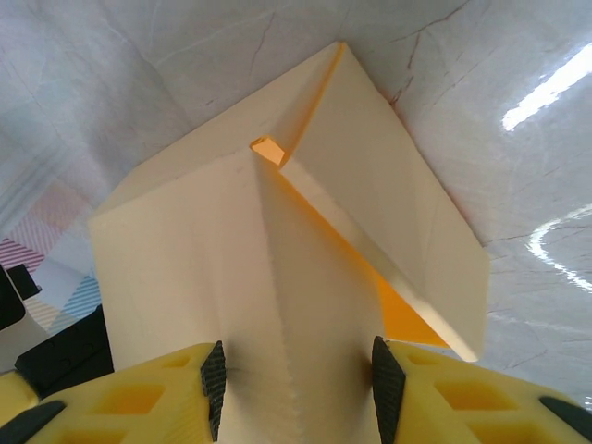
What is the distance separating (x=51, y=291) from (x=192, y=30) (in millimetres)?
768

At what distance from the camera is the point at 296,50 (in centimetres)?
9.9

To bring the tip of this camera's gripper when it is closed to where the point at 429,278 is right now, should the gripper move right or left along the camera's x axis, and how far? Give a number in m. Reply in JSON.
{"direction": "right", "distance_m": 0.036}

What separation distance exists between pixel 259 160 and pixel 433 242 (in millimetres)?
60

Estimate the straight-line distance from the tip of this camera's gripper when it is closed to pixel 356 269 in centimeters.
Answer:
2.8

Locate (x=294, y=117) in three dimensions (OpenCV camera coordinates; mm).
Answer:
(1, -21, 74)

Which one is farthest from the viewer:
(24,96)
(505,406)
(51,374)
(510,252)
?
(51,374)

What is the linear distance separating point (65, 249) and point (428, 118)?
571 millimetres

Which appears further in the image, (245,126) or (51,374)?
(51,374)

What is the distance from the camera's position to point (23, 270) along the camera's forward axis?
22.5 centimetres

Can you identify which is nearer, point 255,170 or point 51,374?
point 255,170

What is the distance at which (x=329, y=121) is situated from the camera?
78mm

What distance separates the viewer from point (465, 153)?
10.6 centimetres

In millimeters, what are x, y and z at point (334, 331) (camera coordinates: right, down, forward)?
(10, 25, 84)

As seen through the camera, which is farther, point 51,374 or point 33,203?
point 33,203

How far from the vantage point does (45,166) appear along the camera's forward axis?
0.256 meters

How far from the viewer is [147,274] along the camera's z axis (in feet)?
0.404

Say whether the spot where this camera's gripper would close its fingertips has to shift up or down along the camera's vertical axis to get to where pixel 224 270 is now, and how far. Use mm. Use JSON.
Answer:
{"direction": "up", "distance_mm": 24}

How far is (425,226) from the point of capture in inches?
4.04

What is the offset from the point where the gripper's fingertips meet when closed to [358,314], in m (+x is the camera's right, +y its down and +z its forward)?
(0.016, -0.012, 0.000)

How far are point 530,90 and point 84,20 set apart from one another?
13.4 centimetres

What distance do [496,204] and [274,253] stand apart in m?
0.085

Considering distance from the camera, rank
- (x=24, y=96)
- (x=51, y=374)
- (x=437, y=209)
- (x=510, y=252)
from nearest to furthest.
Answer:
(x=437, y=209)
(x=510, y=252)
(x=24, y=96)
(x=51, y=374)

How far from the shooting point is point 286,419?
77 mm

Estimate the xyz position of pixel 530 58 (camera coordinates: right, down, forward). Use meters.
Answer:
(0.052, -0.036, 0.078)

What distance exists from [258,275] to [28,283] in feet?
0.721

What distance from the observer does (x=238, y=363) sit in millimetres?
86
